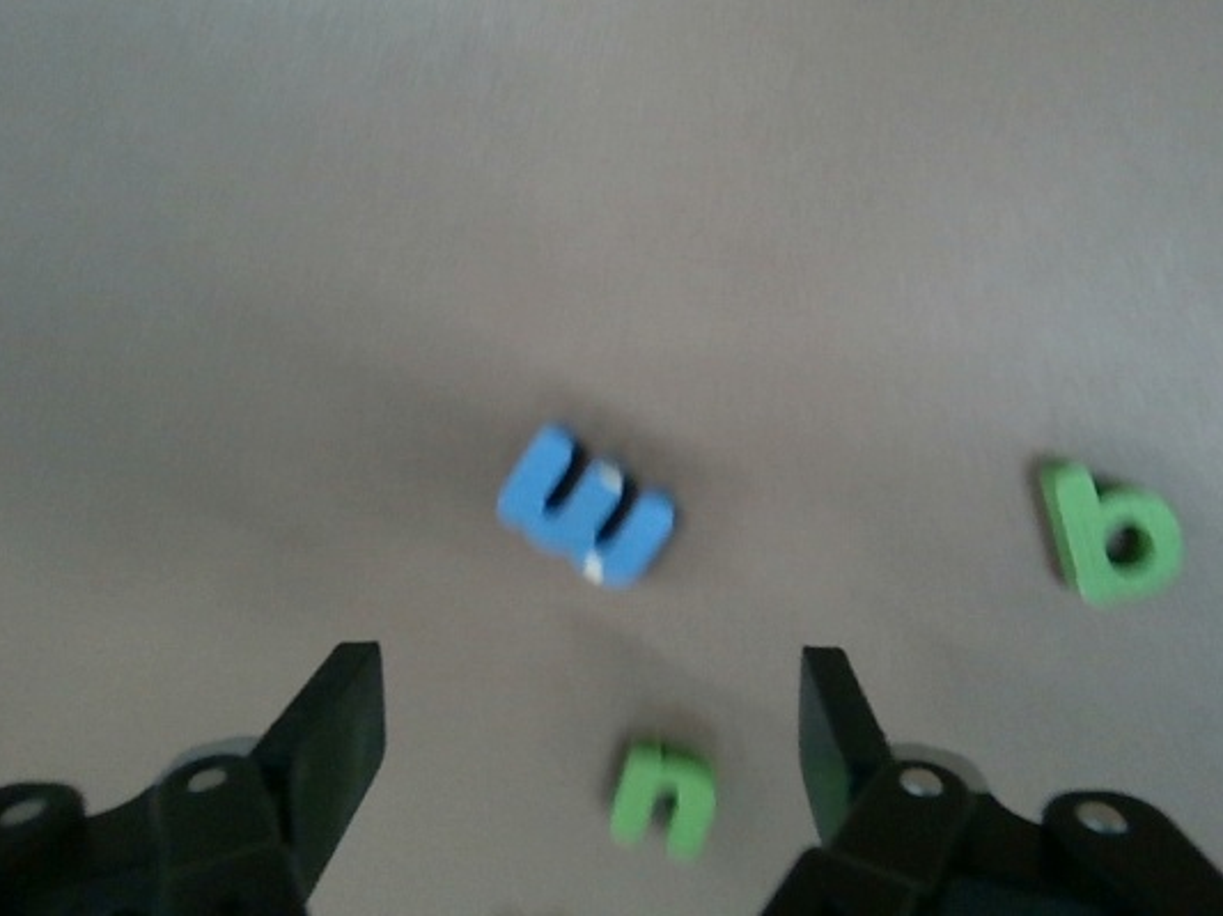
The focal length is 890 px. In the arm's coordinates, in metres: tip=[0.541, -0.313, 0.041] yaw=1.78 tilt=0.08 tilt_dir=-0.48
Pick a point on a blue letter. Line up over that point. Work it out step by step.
Blue letter: at (588, 503)
Going straight down, the gripper lands at: (612, 605)
Error right in the picture ≈ -0.004 m
Error up in the picture ≈ 0.028 m
Picture right, in the arm's axes = (cos(yaw), sin(yaw)) = (cos(1.78), sin(1.78)) = (-0.208, 0.978)
Picture up, in the arm's axes = (-sin(yaw), cos(yaw)) = (-0.978, -0.208)
Move = error right * picture right + error up * picture up = -0.004 * (-0.208, 0.978) + 0.028 * (-0.978, -0.208) = (-0.027, -0.010) m
Target = tip + move = (0.541, -0.313) + (-0.027, -0.010) = (0.514, -0.323) m
Length of the move = sqrt((-0.027)^2 + (-0.010)^2) = 0.029 m
Lined up already (within 0.02 m)? 0.029 >= 0.02, so no
